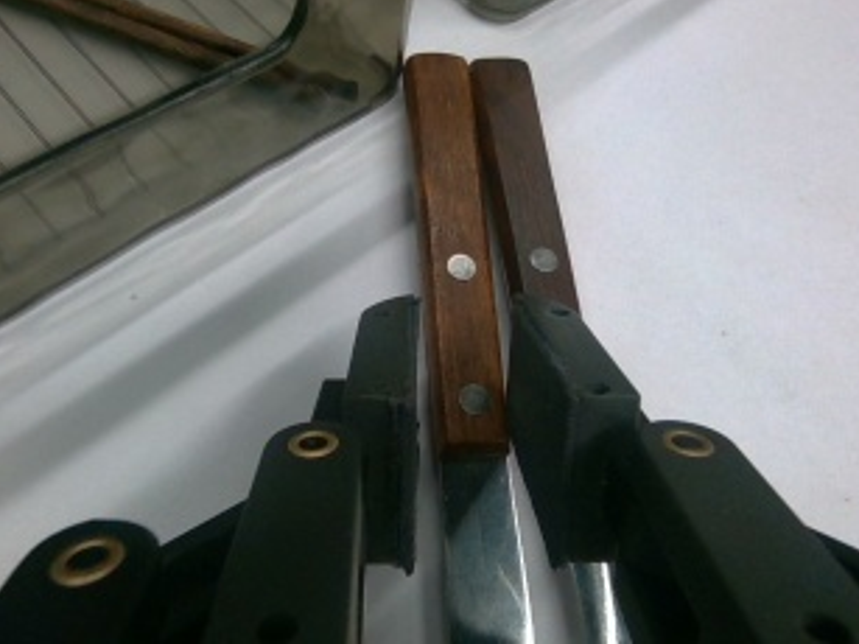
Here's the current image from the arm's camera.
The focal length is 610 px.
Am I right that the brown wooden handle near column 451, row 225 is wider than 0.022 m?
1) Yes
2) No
2
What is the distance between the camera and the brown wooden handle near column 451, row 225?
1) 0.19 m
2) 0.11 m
2
